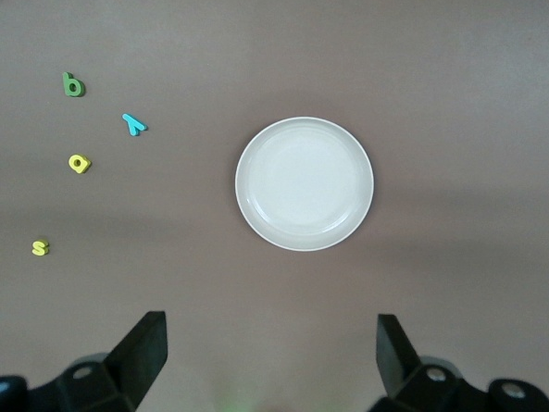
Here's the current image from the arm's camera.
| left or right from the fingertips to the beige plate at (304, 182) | Right |
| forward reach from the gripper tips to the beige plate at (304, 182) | 37.5 centimetres |
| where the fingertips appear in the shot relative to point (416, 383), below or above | Above |
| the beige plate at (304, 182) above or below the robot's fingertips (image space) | Above |
